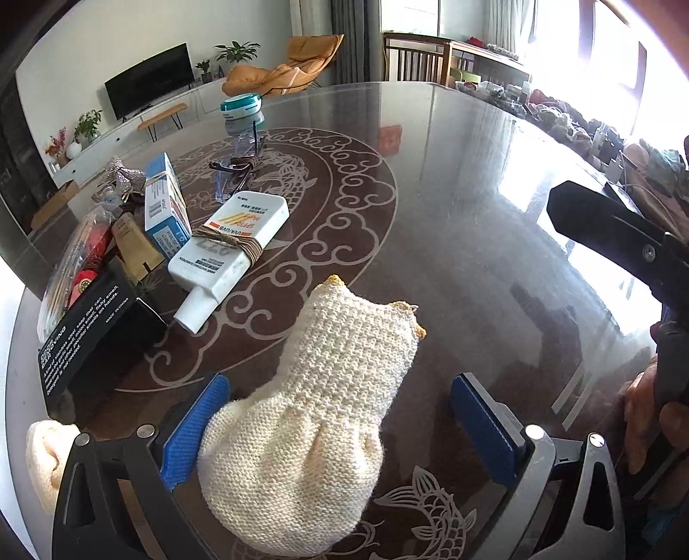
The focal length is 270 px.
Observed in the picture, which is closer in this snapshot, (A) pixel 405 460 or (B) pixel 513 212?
(A) pixel 405 460

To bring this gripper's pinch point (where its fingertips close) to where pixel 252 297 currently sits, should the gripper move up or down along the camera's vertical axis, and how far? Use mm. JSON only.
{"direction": "up", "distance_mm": 36}

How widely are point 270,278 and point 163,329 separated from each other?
0.243 feet

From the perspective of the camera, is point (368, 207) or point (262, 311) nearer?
point (262, 311)

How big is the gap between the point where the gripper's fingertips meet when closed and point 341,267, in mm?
60

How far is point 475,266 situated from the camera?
6.10 inches

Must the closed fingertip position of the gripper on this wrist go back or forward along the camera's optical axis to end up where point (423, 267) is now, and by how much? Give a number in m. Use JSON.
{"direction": "forward", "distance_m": 0.025}

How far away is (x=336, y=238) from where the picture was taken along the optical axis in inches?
6.74

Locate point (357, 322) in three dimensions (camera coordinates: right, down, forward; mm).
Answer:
(7, 9, 99)

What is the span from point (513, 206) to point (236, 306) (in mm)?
241

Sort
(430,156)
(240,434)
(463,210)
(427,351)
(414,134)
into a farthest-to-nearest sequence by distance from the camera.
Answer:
(414,134) > (430,156) > (463,210) > (427,351) > (240,434)

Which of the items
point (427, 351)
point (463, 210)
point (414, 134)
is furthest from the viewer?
point (414, 134)

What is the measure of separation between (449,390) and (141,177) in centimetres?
32.8

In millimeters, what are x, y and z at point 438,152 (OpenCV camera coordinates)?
(112, -163, 246)

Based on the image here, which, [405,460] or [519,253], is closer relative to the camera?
[405,460]

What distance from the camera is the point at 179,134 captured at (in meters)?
0.366

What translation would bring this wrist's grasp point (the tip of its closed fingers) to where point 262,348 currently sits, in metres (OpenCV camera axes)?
(-0.038, -0.010, 0.000)

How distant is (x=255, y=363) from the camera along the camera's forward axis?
12.6 cm

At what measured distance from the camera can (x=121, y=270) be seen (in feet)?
0.397

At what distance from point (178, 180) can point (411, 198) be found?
251 mm

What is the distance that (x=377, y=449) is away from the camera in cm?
7.7

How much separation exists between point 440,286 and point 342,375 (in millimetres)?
91

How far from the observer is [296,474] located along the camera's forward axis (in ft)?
0.211

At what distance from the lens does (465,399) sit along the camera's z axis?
0.307 ft

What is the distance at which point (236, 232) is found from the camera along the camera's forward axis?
0.520 ft

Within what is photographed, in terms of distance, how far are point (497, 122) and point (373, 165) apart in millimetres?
352

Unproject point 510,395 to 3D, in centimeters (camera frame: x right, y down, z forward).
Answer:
(8.9, 4.9, 10.9)
